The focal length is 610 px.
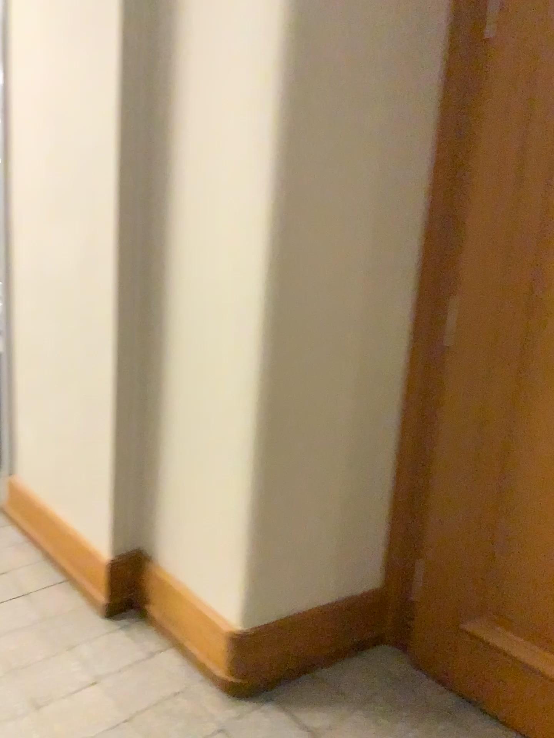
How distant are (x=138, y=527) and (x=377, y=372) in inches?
42.9

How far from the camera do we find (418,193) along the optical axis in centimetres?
201

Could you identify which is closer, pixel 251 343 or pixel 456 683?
pixel 251 343

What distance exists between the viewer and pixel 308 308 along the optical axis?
1.88 meters

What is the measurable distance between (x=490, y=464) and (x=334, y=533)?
0.60 meters

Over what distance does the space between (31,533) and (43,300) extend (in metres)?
1.05

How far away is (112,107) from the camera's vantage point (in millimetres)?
2029

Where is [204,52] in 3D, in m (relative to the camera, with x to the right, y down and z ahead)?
(-0.21, -0.91, 1.81)

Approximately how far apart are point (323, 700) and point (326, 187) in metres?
1.63

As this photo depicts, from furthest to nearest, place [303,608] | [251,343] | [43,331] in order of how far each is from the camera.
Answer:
[43,331] > [303,608] > [251,343]

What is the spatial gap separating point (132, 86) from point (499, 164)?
1212 millimetres

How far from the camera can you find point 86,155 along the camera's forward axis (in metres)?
2.12

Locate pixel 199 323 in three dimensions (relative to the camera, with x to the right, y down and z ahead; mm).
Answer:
(-243, -120, 1935)

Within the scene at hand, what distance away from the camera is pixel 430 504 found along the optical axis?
205 centimetres

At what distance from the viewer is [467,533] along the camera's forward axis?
1.94m

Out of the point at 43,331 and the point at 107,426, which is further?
the point at 43,331

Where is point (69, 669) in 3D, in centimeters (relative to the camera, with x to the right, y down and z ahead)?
(-68, 102, 202)

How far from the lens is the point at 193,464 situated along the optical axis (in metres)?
2.02

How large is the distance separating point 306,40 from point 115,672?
204 centimetres

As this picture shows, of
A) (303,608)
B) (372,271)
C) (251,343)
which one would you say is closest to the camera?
(251,343)

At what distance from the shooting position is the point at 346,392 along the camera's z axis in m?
2.04

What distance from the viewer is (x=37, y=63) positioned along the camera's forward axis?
2.36 meters

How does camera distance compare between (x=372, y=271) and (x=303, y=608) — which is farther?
(x=303, y=608)
